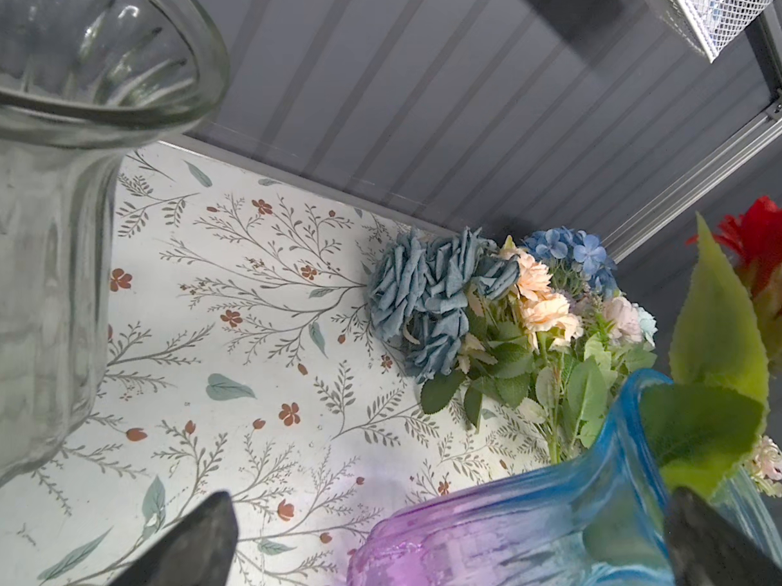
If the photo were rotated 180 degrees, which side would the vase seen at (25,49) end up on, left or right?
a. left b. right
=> b.
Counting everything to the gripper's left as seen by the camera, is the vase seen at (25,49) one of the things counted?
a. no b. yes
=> b.
